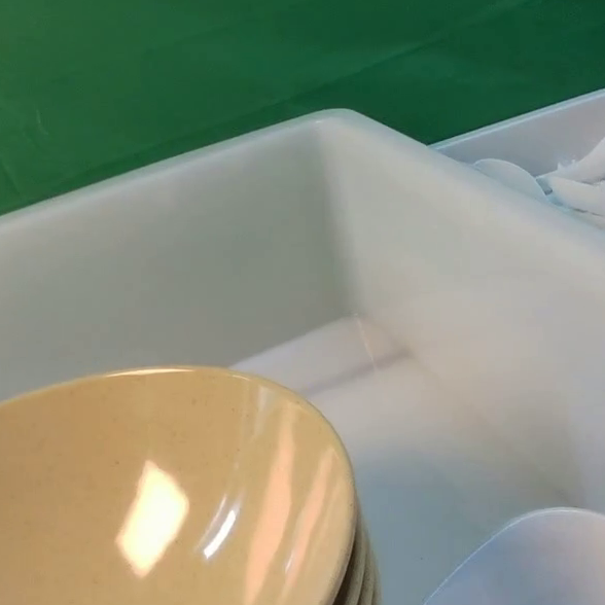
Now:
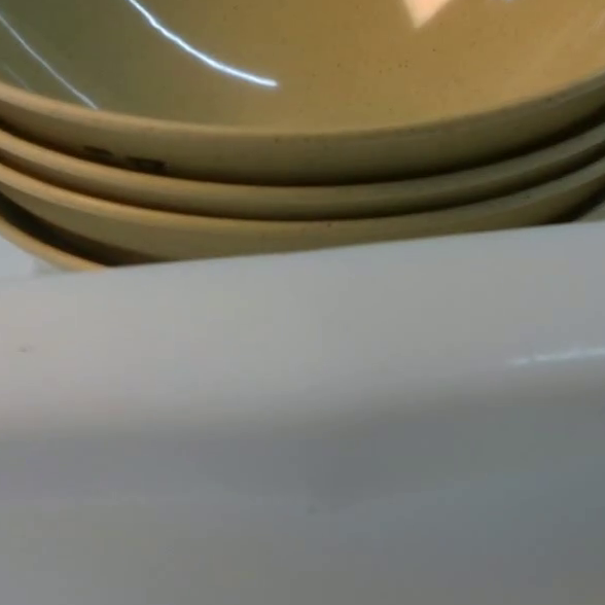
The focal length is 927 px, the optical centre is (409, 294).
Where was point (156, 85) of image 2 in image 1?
out of view
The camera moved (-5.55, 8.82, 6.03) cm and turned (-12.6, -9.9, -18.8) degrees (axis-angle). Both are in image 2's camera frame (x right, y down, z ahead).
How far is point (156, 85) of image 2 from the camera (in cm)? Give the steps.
Same point in image 1: out of view, so can't triangulate
Estimated depth ~ 33.0 cm
